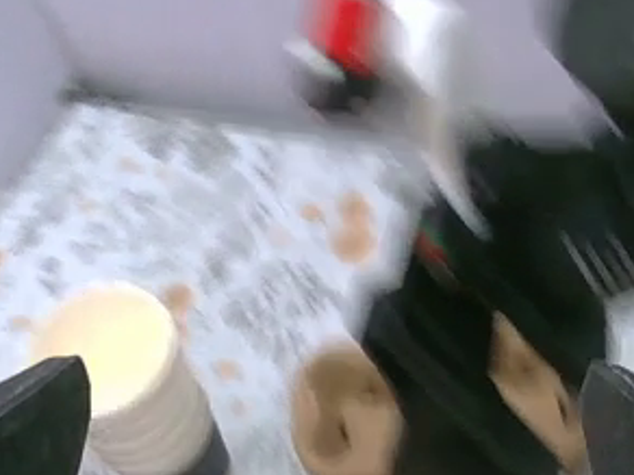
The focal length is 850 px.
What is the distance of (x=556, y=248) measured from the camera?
10.52 inches

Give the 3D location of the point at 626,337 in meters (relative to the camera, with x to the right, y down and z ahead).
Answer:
(0.242, 0.078, 0.655)

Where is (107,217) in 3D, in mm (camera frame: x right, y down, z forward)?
(-201, -18, 829)

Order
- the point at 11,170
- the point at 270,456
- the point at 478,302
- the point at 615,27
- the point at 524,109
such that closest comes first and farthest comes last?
the point at 615,27, the point at 478,302, the point at 270,456, the point at 524,109, the point at 11,170

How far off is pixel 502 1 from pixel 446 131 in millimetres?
470

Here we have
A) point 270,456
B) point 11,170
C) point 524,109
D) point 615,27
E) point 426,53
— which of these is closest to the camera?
point 615,27

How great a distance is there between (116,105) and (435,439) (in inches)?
28.55

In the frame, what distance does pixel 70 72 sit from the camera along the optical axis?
911 millimetres

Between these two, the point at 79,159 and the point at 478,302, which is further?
the point at 79,159

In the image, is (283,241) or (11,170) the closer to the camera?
(283,241)

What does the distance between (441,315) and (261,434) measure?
1.315 ft

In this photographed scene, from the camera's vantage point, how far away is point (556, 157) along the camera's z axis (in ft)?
0.896

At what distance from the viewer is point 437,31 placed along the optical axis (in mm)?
261

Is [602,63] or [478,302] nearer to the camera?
[602,63]

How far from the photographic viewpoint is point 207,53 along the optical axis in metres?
0.889

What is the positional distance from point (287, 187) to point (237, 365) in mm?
196

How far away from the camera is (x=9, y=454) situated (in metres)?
0.115

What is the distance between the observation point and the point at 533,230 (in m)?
0.270

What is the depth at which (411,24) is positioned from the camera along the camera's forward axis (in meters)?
0.262

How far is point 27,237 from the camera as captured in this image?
2.728ft

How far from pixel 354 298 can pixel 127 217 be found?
0.248 meters

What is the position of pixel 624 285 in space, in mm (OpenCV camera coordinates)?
(96, 15, 261)
